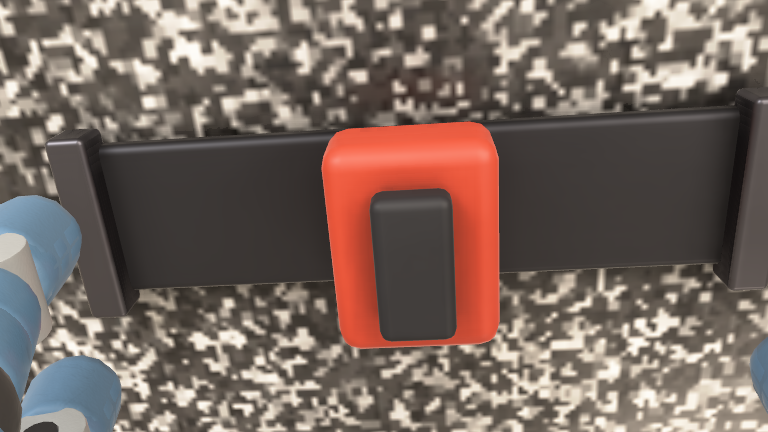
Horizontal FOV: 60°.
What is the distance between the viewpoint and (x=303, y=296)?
23.0 centimetres

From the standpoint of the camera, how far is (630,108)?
20.0 cm

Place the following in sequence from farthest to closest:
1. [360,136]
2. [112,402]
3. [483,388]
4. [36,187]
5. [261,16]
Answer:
1. [483,388]
2. [36,187]
3. [261,16]
4. [360,136]
5. [112,402]

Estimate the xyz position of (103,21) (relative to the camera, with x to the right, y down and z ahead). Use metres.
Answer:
(-0.082, -0.057, 0.196)

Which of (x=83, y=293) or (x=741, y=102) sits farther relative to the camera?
(x=83, y=293)

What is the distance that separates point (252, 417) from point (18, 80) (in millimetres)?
141

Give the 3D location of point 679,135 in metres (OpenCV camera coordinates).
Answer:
(0.085, -0.023, 0.193)

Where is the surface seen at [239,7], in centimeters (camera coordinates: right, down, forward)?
(-4.2, -6.0, 19.3)

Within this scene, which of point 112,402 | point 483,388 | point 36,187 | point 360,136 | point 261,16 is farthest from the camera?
point 483,388

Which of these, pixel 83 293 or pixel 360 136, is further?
pixel 83 293

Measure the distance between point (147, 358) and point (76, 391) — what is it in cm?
11.5

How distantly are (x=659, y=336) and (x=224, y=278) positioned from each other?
14.9cm

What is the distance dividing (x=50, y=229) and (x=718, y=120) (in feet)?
0.57

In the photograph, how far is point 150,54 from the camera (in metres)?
0.20

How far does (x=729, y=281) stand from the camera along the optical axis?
0.666ft

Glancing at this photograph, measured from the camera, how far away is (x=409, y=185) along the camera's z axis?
0.17 meters

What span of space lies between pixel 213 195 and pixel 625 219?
0.414ft

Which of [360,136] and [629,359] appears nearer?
[360,136]

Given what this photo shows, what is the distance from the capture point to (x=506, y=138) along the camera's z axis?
19.5 cm

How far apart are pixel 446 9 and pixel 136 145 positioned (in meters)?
0.10

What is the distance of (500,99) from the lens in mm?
201

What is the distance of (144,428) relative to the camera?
255 mm

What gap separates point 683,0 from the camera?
0.19m
